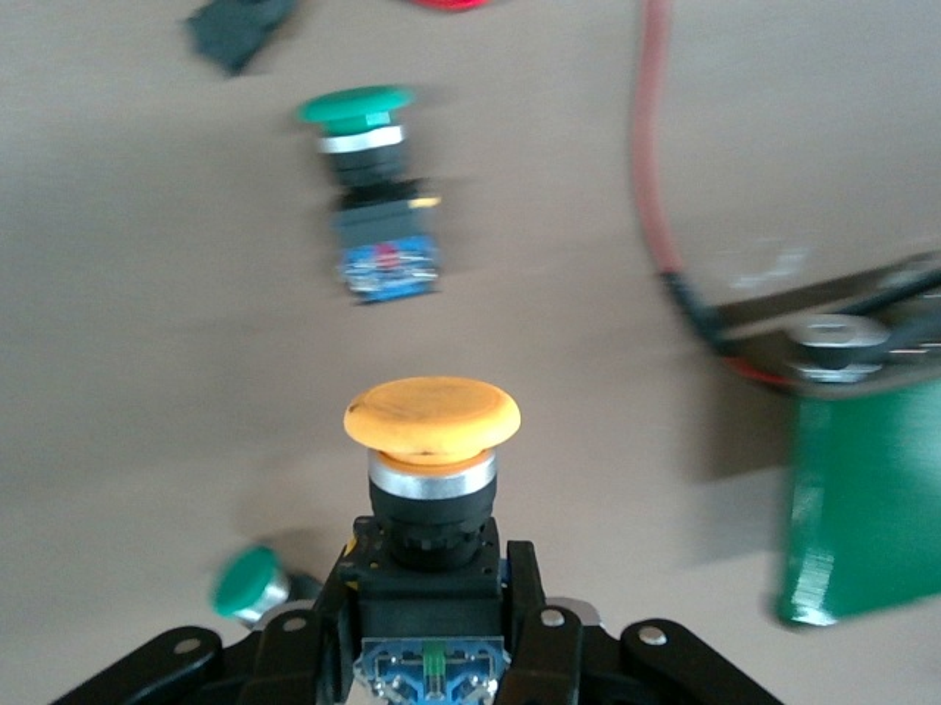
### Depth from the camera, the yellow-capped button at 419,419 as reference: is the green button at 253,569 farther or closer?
Farther.

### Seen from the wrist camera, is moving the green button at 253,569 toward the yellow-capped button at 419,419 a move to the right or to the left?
Right.

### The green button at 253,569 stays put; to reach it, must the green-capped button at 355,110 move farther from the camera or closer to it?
Farther.

